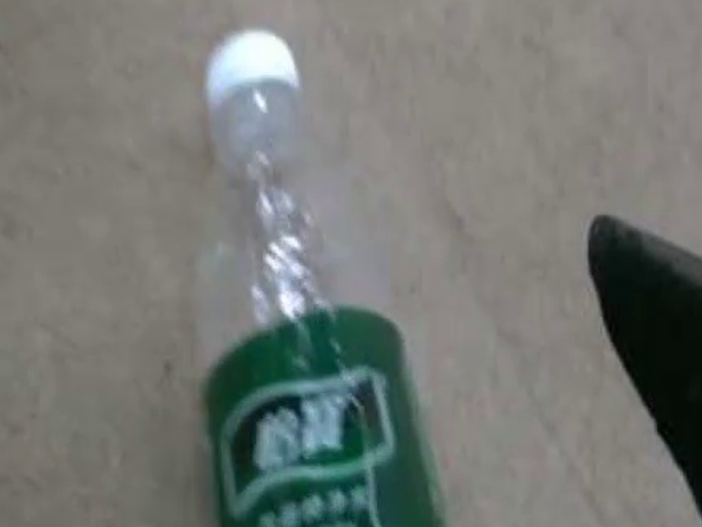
Estimate depth: pixel 642,448. Tell me briefly.
Answer:
27.2 centimetres.
Pixel 642,448 from pixel 464,11, distance? Tell me briefly.
Answer:
14.7 centimetres
I'd like the distance from the camera to pixel 529,56. Tell me briefly.
Answer:
It's 34.5 centimetres away.
What's the camera-distance offset of pixel 464,11 beyond pixel 40,62? Tell me briefly.
Answer:
The gap is 11.0 centimetres.
